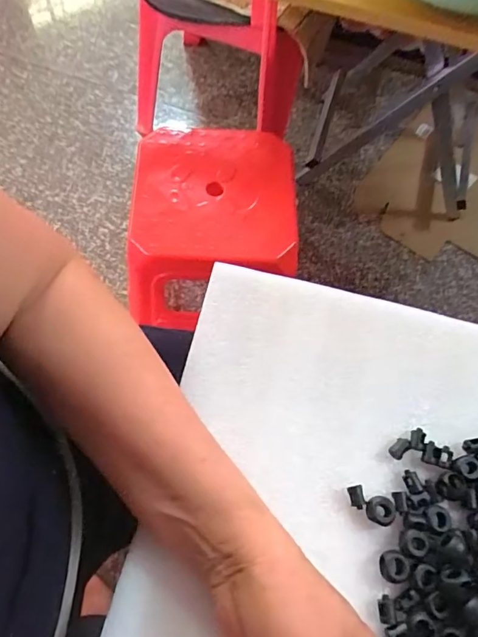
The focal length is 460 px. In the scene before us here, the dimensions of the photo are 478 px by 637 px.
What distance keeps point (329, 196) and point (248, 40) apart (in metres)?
0.377

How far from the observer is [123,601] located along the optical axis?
0.880 ft

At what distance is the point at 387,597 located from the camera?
0.906ft

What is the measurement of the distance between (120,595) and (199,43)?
4.861 feet

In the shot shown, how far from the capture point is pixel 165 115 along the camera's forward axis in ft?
3.996

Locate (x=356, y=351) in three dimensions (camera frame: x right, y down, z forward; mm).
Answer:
(85, 24, 334)

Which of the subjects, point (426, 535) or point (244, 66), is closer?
point (426, 535)

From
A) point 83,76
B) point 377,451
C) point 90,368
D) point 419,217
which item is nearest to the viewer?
point 90,368

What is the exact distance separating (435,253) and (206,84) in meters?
0.767

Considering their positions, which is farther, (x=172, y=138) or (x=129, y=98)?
(x=129, y=98)

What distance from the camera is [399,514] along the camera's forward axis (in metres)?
0.294

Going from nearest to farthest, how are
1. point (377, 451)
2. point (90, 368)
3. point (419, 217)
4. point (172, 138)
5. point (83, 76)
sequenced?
point (90, 368) < point (377, 451) < point (172, 138) < point (419, 217) < point (83, 76)

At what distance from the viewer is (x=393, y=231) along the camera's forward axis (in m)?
1.077

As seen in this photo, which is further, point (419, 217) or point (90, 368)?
point (419, 217)

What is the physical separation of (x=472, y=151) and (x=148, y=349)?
1175 mm

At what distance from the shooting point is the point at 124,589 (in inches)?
10.64

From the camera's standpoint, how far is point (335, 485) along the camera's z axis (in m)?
0.307

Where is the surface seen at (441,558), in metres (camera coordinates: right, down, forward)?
(0.123, 0.146, 0.279)

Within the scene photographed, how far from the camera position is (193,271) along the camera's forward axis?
2.236ft

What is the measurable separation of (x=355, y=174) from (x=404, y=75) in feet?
1.241

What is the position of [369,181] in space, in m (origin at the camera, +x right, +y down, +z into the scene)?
(0.329, -0.346, 1.161)

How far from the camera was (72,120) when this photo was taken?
44.77 inches

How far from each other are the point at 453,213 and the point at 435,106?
0.365m
